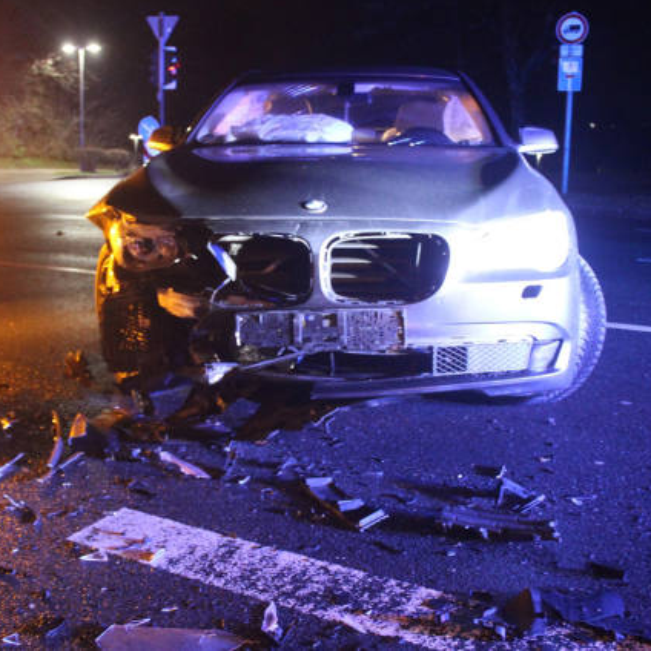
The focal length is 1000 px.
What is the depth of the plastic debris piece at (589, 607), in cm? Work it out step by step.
Endpoints: (543, 603), (624, 603)
True size ≈ 23.0 cm
Size in pixels = 624 − 543 = 81 px
Distance from the camera = focal length × true size / size in pixels = 1000 × 23.0 / 81 = 284.0 cm
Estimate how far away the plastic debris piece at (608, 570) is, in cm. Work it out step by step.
Endpoints: (587, 568), (625, 574)
True size ≈ 11.7 cm
Size in pixels = √((625 − 587)² + (574 − 568)²) = 38 px
Distance from the camera = focal length × true size / size in pixels = 1000 × 11.7 / 38 = 307.9 cm
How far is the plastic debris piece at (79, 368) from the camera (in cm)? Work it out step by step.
Endpoints: (79, 349), (79, 382)
True size ≈ 18.2 cm
Size in pixels = 382 − 349 = 33 px
Distance from the camera = focal length × true size / size in pixels = 1000 × 18.2 / 33 = 551.5 cm
